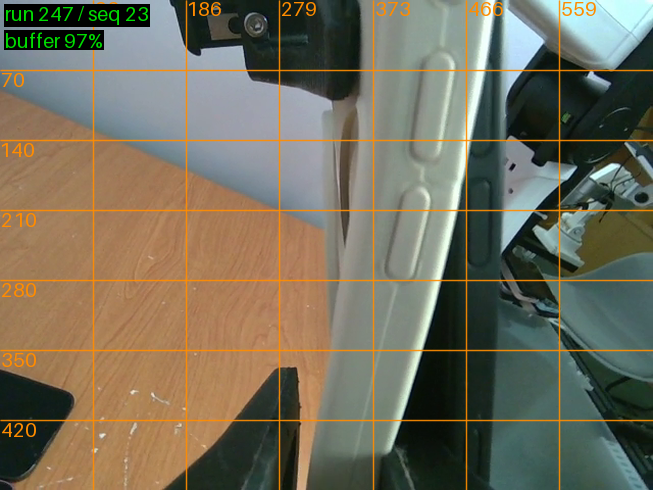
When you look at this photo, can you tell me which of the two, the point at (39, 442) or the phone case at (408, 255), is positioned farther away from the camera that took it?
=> The point at (39, 442).
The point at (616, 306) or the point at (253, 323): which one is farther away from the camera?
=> The point at (616, 306).
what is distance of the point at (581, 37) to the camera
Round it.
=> 28 cm.
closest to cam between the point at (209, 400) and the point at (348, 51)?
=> The point at (348, 51).
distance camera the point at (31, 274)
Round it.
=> 41 cm.
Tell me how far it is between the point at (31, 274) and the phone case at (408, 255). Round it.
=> 47 cm.
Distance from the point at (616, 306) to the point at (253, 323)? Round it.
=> 122 cm.
